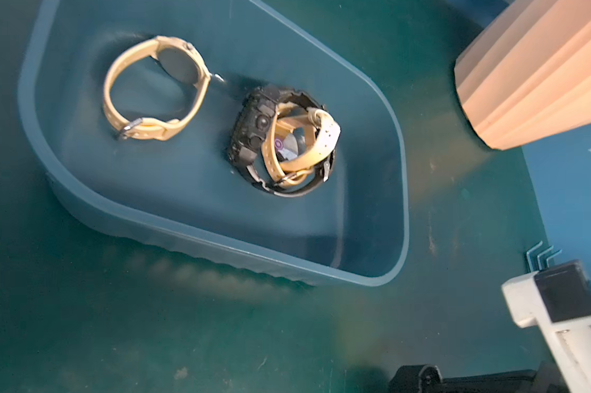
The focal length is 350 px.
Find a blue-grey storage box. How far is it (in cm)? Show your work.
Location: (157, 193)
Edges: (25, 55), (404, 152)
Apparent size = sqrt((404 - 25)**2 + (152 - 55)**2) = 391 px
Real size ~ 24.3 cm
Distance = focal length * real size / apparent size = 350 * 24.3 / 391 = 21.8 cm
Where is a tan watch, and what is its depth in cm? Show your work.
Location: (171, 50)
Edges: (107, 118), (204, 62)
Apparent size = sqrt((204 - 107)**2 + (118 - 62)**2) = 112 px
Real size ~ 7.1 cm
Distance = focal length * real size / apparent size = 350 * 7.1 / 112 = 22.2 cm
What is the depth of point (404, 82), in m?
0.436
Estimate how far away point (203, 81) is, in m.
0.237
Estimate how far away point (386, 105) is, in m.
0.284
